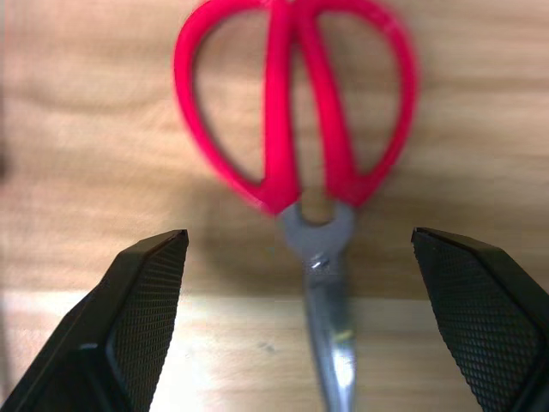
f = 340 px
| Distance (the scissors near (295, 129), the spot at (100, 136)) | 6.9 centimeters |
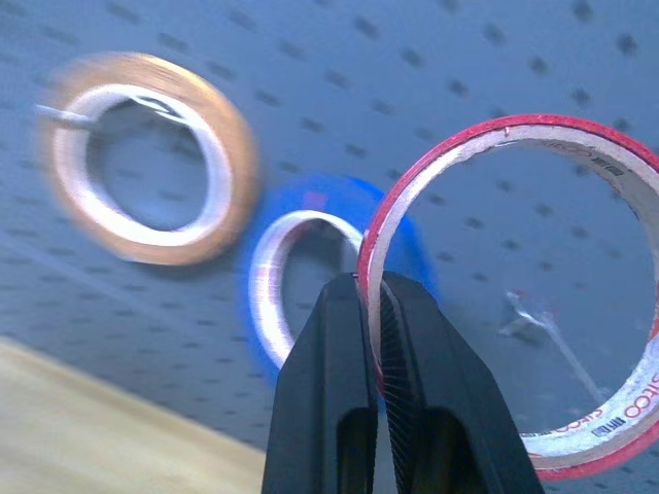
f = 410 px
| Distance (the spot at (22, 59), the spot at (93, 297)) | 14.5 centimeters |
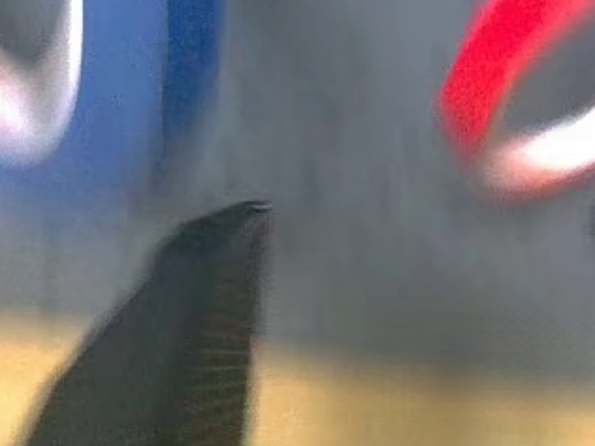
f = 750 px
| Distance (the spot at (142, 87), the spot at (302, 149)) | 11.1 centimeters |
